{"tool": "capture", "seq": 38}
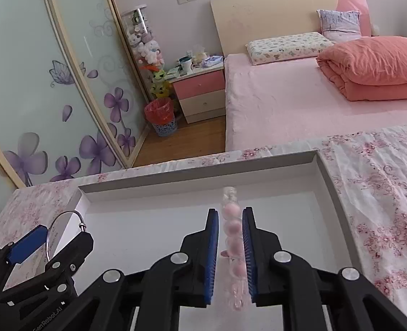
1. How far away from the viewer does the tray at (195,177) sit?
25.4 cm
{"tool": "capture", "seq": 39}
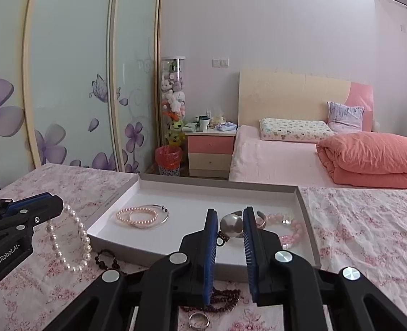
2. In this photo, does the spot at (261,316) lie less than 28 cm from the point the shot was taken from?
yes
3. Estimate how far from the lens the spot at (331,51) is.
180.0 cm
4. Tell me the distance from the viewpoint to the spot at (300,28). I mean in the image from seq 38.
155.7 cm
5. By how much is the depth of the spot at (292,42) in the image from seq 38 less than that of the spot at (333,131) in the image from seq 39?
29.2 cm
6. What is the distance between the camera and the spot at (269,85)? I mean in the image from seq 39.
202.7 cm
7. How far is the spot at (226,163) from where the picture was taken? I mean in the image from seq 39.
208.8 cm
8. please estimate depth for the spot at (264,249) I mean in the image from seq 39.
8.0 cm
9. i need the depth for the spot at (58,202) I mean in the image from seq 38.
35.0 cm
